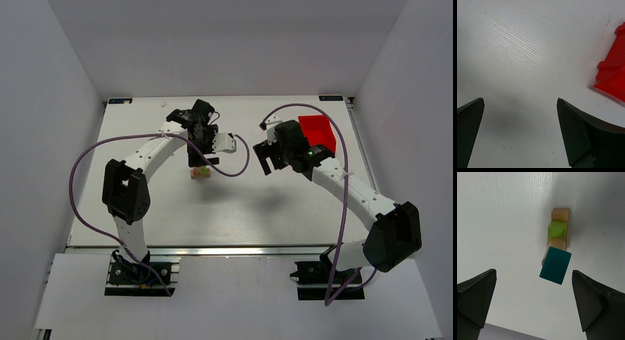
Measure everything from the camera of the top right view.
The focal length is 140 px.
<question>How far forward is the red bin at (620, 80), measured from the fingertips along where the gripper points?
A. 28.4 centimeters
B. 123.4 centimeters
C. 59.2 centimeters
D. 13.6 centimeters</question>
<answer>D</answer>
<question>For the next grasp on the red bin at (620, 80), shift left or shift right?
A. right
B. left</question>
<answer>A</answer>
